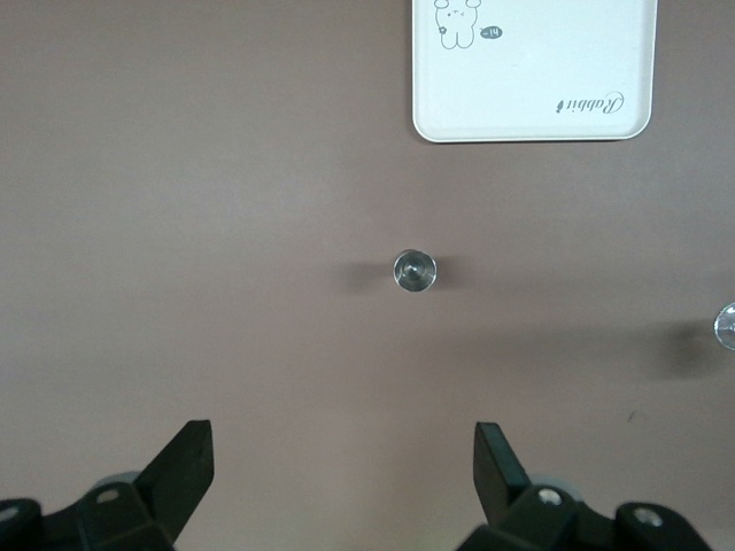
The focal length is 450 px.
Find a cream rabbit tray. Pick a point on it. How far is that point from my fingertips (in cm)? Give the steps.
Where the fingertips would meet: at (343, 448), depth ~ 16.4 cm
Cream rabbit tray: at (509, 69), depth ~ 58.0 cm
Ahead = object depth - fingertip depth = 58.0 - 16.4 = 41.6 cm
Right of the fingertips ~ 19.2 cm
Down from the fingertips ~ -33.9 cm
Straight-line distance = sqrt(ahead**2 + right**2 + down**2) = sqrt(41.6**2 + 19.2**2 + (-33.9)**2) = 57.0 cm
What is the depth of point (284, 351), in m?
0.636
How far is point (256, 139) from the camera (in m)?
0.603
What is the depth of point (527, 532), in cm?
9.1
